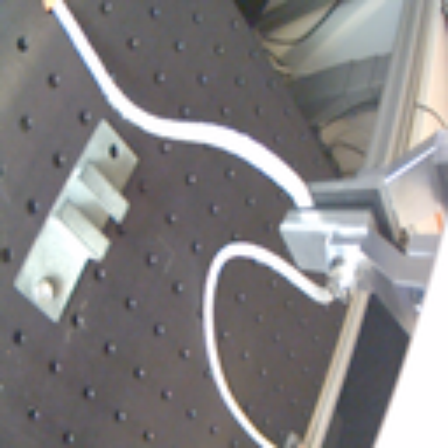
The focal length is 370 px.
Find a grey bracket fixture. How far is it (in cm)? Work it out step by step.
Location: (47, 271)
Opposite edges: (52, 207), (98, 232)
Apparent span = sqrt((98 - 52)^2 + (232 - 207)^2) = 52 px
True span: about 2.5 cm
Depth = focal length * true span / apparent span = 370 * 2.5 / 52 = 17.8 cm
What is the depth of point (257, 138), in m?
0.29
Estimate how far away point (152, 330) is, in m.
0.23
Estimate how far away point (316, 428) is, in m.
0.36
